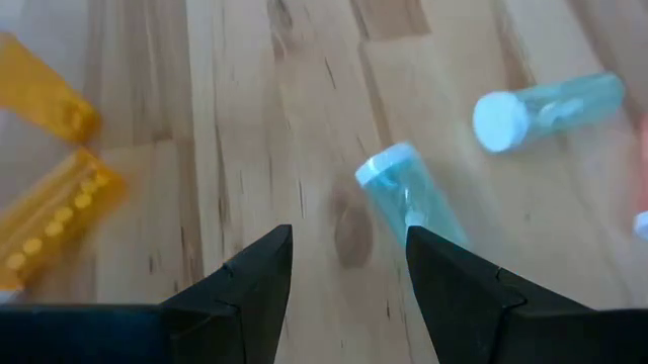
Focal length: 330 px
depth from camera for the surface at (20, 275)
Answer in inches. Answer in JSON.
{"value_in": 5.1}

What's the as-the-crow-flies distance from the surface at (412, 93) to the surface at (551, 16) (inches)? Answer in JSON.
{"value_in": 4.1}

What's the z-distance of the surface at (551, 16) from the camera (inches)? Answer in JSON.
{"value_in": 7.6}

How much is the distance from the surface at (404, 293) to the surface at (247, 60) (inches)? Answer in JSON.
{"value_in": 5.6}

What's the distance from my viewpoint to the surface at (247, 60) (inches)? Answer in JSON.
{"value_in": 6.9}

Tell me if the surface at (521, 312) is nearer to the camera than 0.9 inches. Answer in JSON.
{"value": false}

Please verify whether the lens is less than 3 inches from the surface at (551, 129). Answer in JSON.
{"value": false}

How far do you reckon the surface at (551, 129) is from the surface at (521, 312) (inches)? Answer in JSON.
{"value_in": 5.1}

